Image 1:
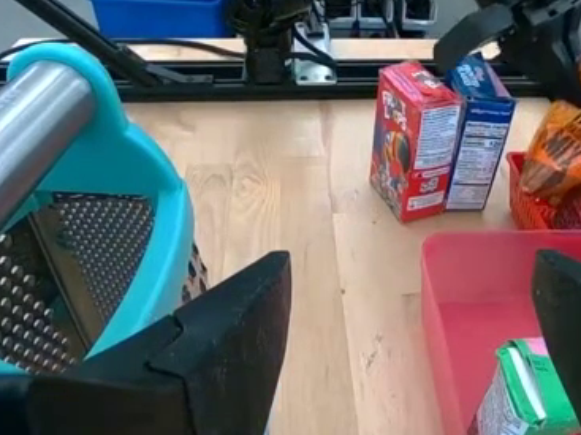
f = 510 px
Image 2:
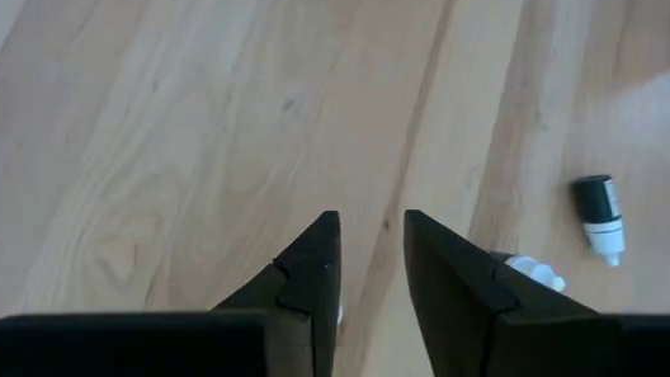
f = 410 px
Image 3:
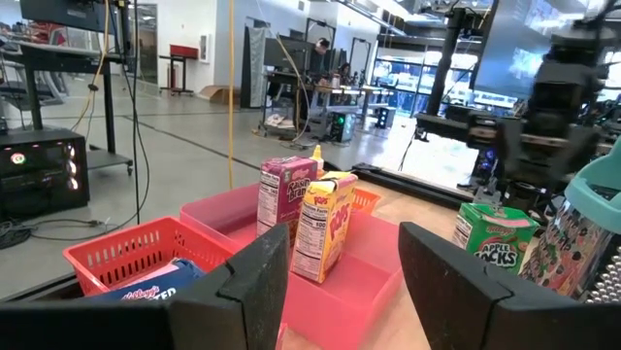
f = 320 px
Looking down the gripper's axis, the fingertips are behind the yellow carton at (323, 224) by 21 cm.
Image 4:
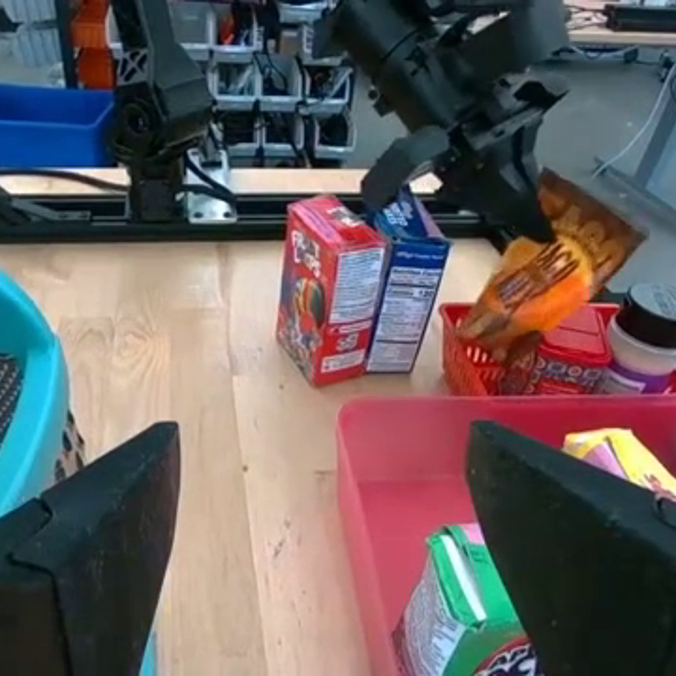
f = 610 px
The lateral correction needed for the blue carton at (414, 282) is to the right.
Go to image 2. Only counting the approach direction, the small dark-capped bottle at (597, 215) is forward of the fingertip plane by 10 cm.
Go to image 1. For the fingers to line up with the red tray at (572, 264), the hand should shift 3 cm to the right.
